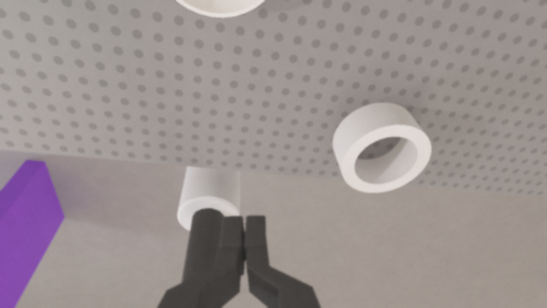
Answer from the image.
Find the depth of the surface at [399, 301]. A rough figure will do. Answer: Somewhere near 2.5 meters.
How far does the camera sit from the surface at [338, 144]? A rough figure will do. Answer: I'd estimate 0.4 meters.
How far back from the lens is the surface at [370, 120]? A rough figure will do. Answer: Around 0.4 meters.
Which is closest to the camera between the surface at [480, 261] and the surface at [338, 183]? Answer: The surface at [338, 183] is nearer the lens.
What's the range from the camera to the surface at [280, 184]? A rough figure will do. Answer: Depth: 1.5 meters.
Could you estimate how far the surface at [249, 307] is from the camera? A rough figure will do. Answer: Somewhere near 2.4 meters.
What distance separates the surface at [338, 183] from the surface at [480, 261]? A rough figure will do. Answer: Just about 1.4 meters.
